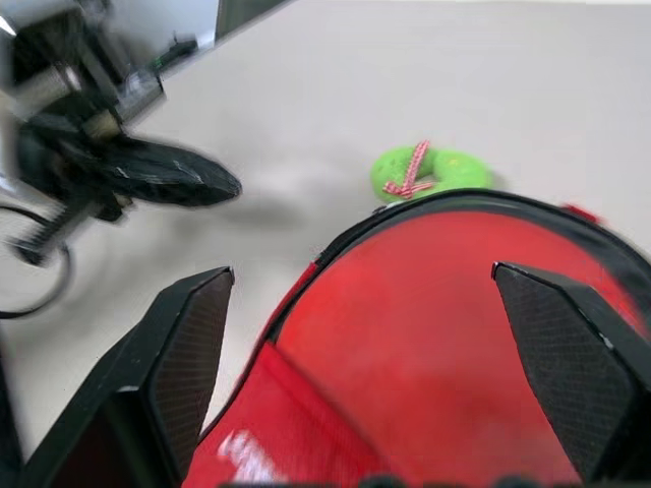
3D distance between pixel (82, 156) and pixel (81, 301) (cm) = 14.9
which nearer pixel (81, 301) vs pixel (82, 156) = pixel (82, 156)
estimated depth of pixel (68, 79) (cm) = 18.6
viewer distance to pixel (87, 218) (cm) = 19.4
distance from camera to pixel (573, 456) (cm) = 7.1
